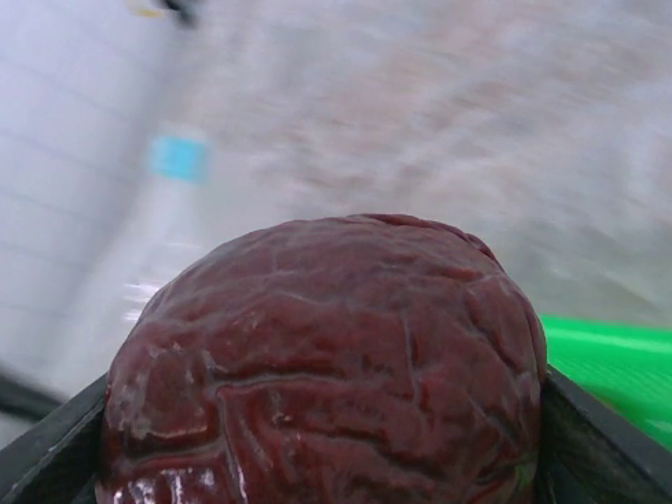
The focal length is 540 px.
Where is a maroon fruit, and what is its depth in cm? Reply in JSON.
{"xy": [337, 371], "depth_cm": 6.9}
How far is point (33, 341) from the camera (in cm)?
72.2
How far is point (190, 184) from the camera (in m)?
0.655
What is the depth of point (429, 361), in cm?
7.1
